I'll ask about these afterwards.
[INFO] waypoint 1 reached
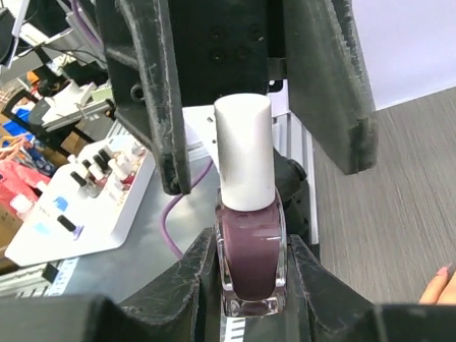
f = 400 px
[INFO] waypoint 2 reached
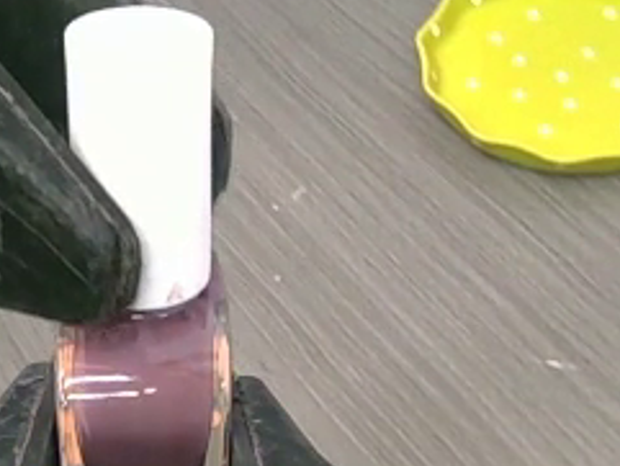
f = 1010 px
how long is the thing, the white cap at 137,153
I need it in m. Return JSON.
{"answer_m": 0.032}
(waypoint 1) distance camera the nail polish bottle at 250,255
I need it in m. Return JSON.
{"answer_m": 0.112}
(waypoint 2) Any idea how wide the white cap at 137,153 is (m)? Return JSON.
{"answer_m": 0.014}
